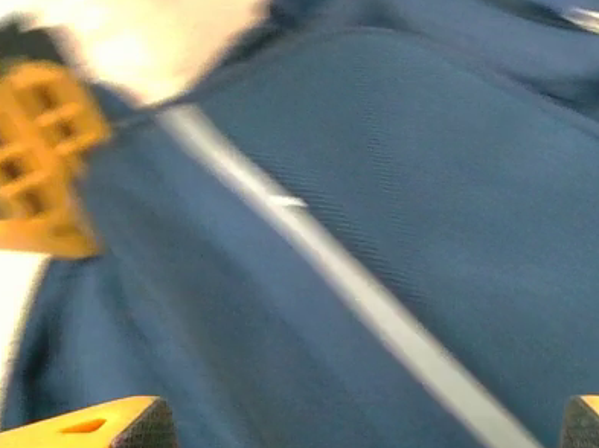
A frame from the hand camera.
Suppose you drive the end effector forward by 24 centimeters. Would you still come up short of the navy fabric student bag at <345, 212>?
no
